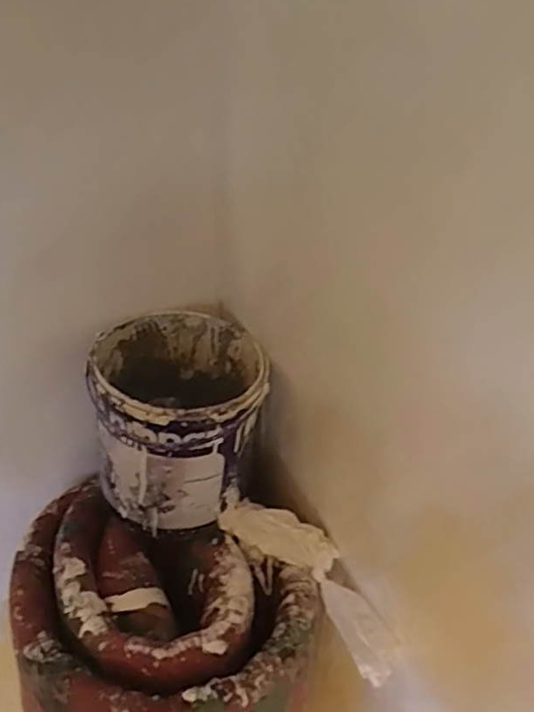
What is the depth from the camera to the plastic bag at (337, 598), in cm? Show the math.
Edge pixels: (232, 493), (396, 666)
True span parallel to the image plane ≈ 25.4 cm
Span in the image = √((396 - 232)² + (666 - 493)²) = 238 px
Focal length ≈ 640 px
Distance from the camera = focal length · true span / span in the image = 640 · 25.4 / 238 = 68.3 cm
